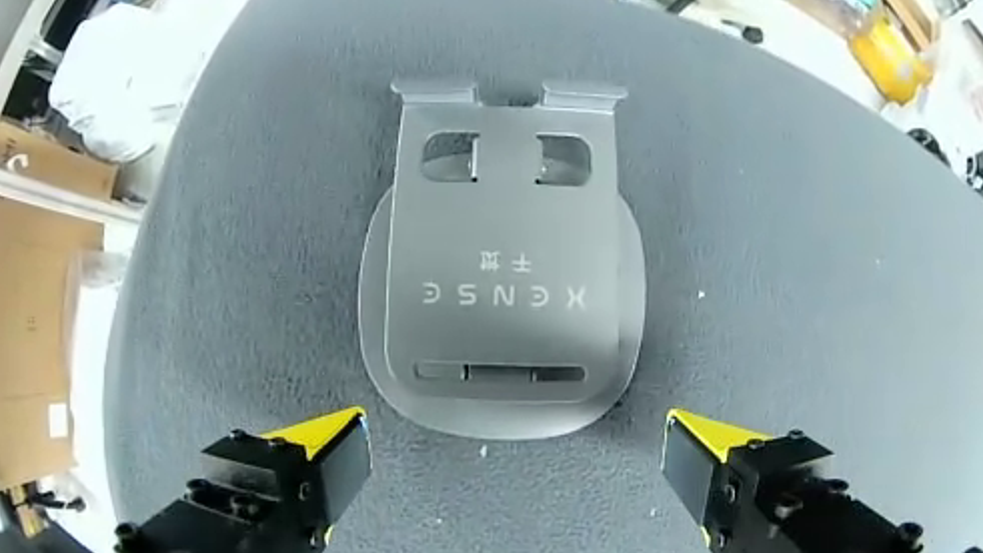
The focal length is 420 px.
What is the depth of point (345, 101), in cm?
12.5
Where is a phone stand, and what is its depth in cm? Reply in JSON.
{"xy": [503, 287], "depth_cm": 10.3}
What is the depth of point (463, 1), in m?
0.131
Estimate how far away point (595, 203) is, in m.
0.106
